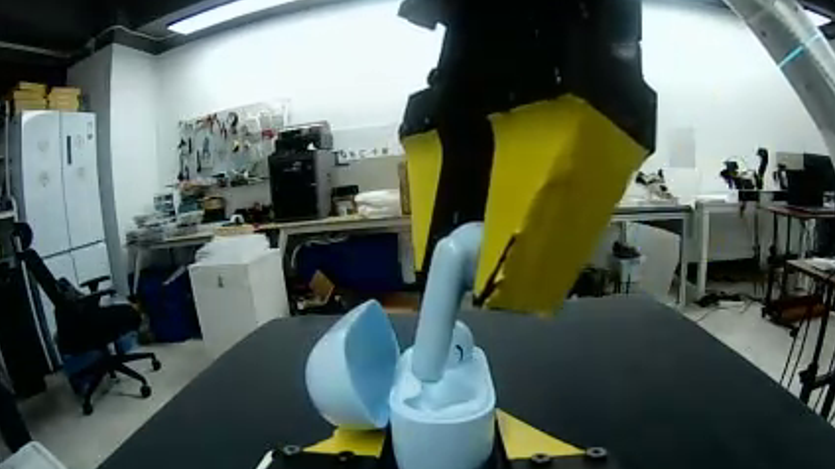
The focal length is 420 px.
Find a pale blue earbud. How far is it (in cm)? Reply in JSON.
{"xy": [448, 276], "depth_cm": 8.0}
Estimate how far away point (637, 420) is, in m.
0.335
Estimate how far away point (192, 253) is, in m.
2.987
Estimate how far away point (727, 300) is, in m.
2.592
